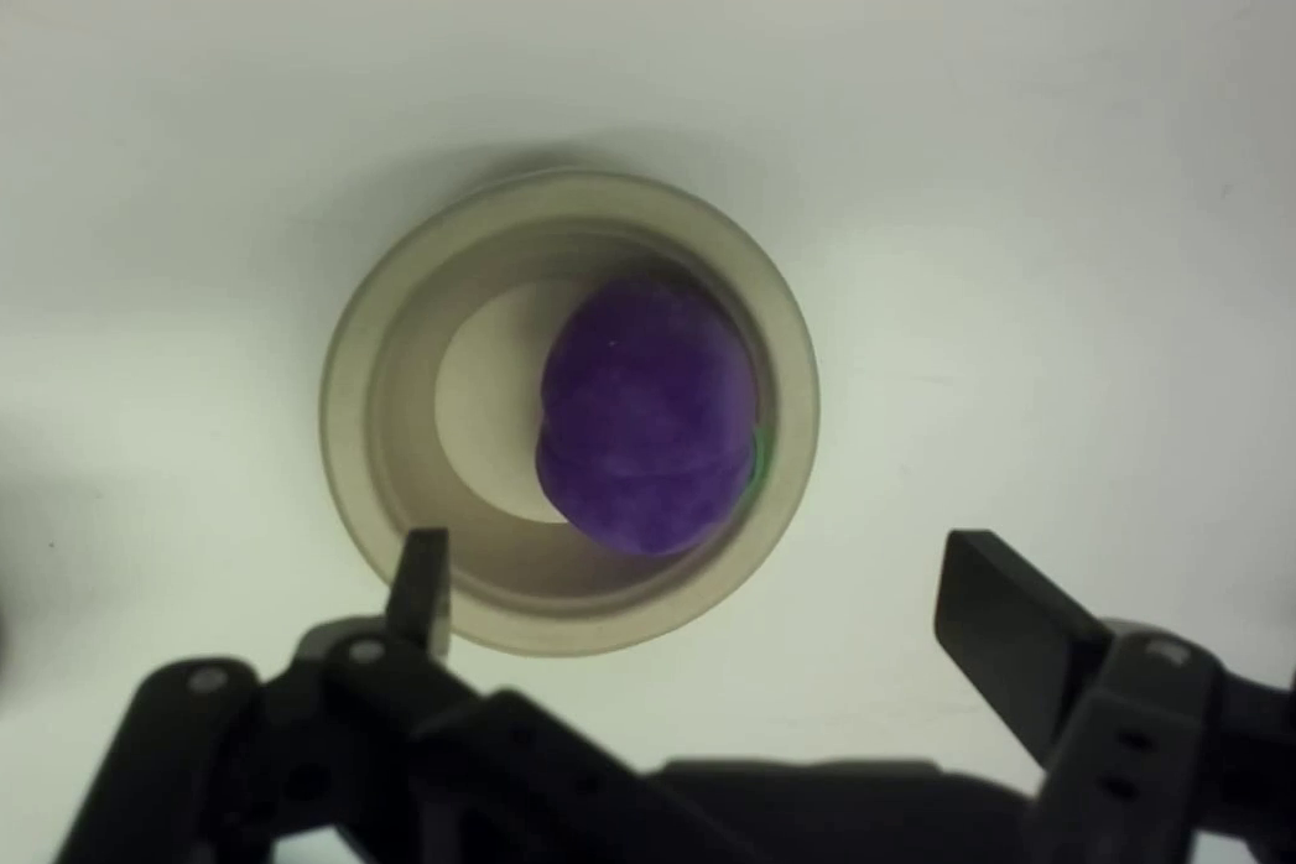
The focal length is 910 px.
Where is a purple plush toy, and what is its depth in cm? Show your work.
Position in the image: (648, 381)
Edges: (643, 554), (651, 280)
Span in the image = sqrt((651 - 643)^2 + (554 - 280)^2) = 274 px
Physical span: about 8.3 cm
Distance from the camera = focal length * physical span / span in the image = 910 * 8.3 / 274 = 27.6 cm
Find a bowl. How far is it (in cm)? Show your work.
Position in the image: (472, 292)
Edges: (321, 413), (817, 413)
Span in the image = 817 - 321 = 496 px
Physical span: about 15.6 cm
Distance from the camera = focal length * physical span / span in the image = 910 * 15.6 / 496 = 28.6 cm
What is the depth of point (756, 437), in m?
0.290
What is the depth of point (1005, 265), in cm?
31.3
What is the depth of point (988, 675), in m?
0.142
